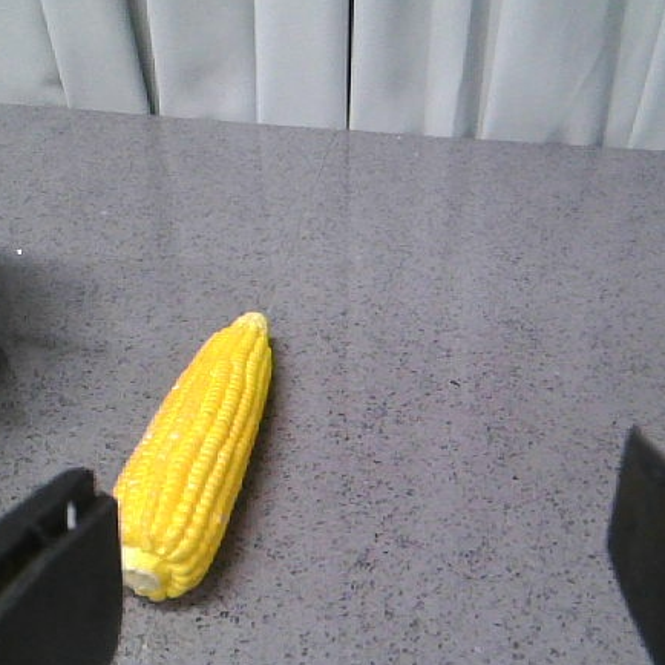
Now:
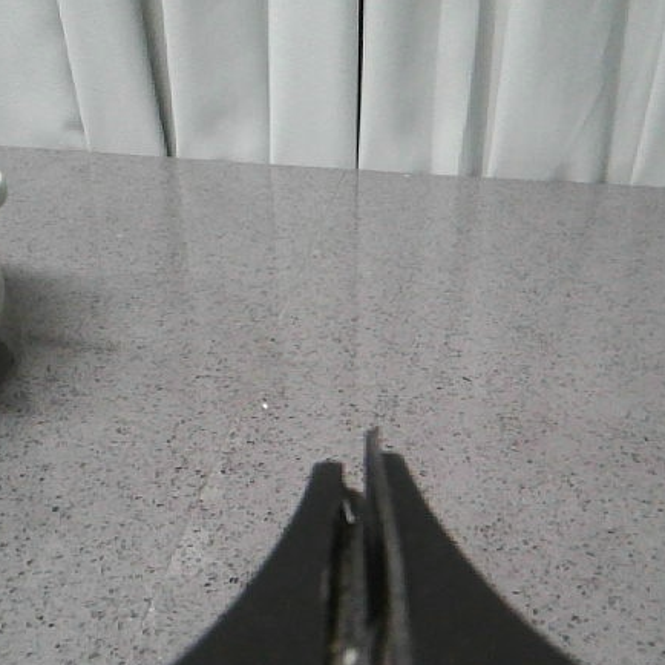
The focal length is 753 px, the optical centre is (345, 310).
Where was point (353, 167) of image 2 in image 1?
[343, 128]
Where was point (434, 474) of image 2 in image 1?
[421, 493]
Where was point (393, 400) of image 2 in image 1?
[381, 408]
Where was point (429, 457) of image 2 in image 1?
[416, 473]
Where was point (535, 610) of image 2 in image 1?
[516, 644]
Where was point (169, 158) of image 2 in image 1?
[153, 117]
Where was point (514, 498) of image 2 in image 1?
[499, 520]
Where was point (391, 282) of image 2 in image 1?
[381, 268]
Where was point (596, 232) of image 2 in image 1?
[591, 206]
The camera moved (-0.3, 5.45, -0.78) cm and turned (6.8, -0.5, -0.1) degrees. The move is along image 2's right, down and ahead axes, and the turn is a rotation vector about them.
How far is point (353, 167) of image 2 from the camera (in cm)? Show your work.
Match in image 1: (343, 128)
Lens distortion: small
With the camera's turn undone = (343, 128) rotated by (-6.8, 0.5, 0.1) degrees = (350, 220)
Parallax in y = 220 - 167 = 53 px
Pixels from centre = 220 - 310 = -90 px
Depth = (focal length * move down - pixels from centre * move ahead) / parallax = (753 * 5.45 - (-90) * (-0.78)) / 53 = (4103.85 - 70.2) / 53 = 4033.65 / 53 = 76.1 cm
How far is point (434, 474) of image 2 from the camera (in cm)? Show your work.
Match in image 1: (421, 493)
Lens distortion: small
With the camera's turn undone = (421, 493) rotated by (-6.8, 0.5, 0.1) degrees = (430, 591)
Parallax in y = 591 - 474 = 117 px
Pixels from centre = 591 - 310 = 281 px
Depth = (focal length * move down - pixels from centre * move ahead) / parallax = (753 * 5.45 - 281 * (-0.78)) / 117 = (4103.85 - (-219.18)) / 117 = 4323.03 / 117 = 36.9 cm
